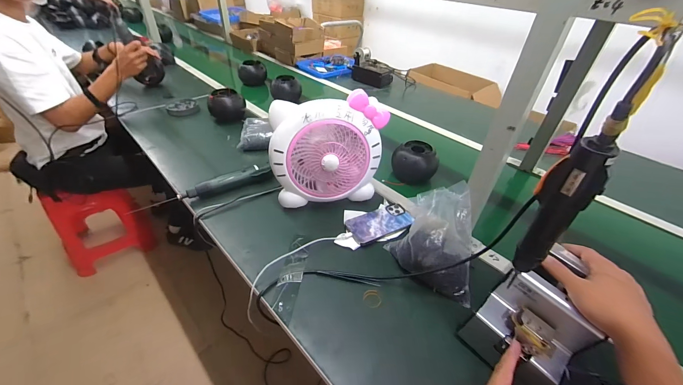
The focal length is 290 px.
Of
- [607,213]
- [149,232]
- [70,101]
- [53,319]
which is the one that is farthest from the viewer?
[149,232]

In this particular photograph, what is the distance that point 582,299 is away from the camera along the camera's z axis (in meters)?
0.380

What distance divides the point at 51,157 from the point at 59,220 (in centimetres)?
38.2

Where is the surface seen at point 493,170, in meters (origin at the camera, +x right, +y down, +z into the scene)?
(0.281, -0.041, 0.535)

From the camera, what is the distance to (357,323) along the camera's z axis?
0.518 m

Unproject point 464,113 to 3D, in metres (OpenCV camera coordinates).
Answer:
(0.504, -0.324, 1.190)

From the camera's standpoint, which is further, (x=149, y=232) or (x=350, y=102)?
(x=149, y=232)

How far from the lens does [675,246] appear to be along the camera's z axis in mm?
747

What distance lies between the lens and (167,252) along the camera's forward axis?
1.527m

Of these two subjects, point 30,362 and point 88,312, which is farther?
point 88,312

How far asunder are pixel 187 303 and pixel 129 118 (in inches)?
33.17

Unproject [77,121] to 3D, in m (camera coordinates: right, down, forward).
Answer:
(-0.937, -0.250, 1.029)

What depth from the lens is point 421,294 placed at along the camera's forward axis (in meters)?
0.559

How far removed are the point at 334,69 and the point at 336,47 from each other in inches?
10.85

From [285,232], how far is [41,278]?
1573mm

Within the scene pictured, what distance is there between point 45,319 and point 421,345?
63.12 inches

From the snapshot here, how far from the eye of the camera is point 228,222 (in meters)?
0.713

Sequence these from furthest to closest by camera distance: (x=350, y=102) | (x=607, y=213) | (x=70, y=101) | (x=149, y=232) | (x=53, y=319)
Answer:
(x=149, y=232), (x=53, y=319), (x=70, y=101), (x=607, y=213), (x=350, y=102)

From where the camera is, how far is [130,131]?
1010 millimetres

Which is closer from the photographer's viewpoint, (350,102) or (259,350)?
(350,102)

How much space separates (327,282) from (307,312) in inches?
2.90

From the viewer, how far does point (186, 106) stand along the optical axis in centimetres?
114.1

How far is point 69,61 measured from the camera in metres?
1.247
